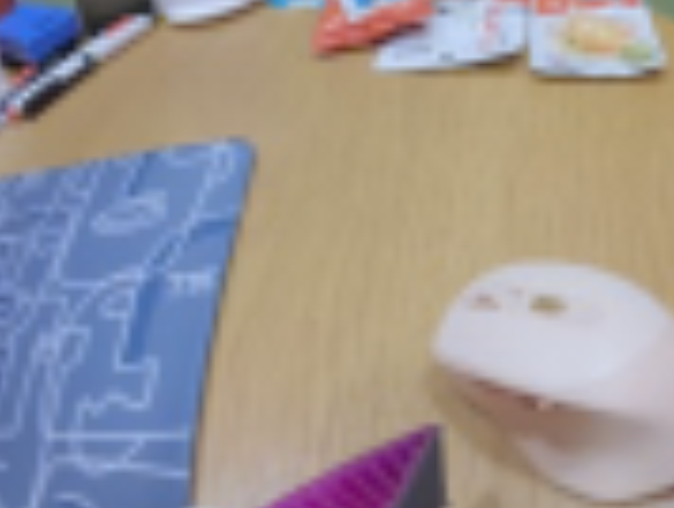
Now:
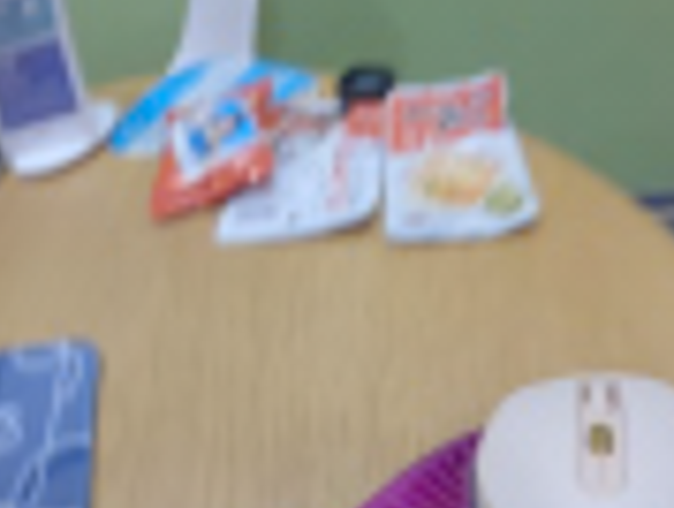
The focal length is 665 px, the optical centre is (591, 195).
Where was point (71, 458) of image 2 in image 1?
[216, 227]
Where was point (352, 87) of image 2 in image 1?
out of view
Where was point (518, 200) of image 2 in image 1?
[649, 54]
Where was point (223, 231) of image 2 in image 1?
[381, 62]
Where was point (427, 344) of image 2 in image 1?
[563, 151]
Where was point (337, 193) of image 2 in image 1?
[487, 38]
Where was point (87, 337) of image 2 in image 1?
[243, 137]
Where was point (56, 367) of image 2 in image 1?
[209, 160]
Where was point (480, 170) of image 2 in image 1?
[616, 31]
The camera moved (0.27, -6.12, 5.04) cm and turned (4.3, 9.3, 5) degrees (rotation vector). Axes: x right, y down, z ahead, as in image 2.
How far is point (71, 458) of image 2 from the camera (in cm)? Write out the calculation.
Same point in image 1: (216, 227)
Lens distortion: too large to triangulate
Depth: about 20.1 cm
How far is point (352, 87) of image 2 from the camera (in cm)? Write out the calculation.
Same point in image 1: out of view, so can't triangulate
Depth: about 44.9 cm
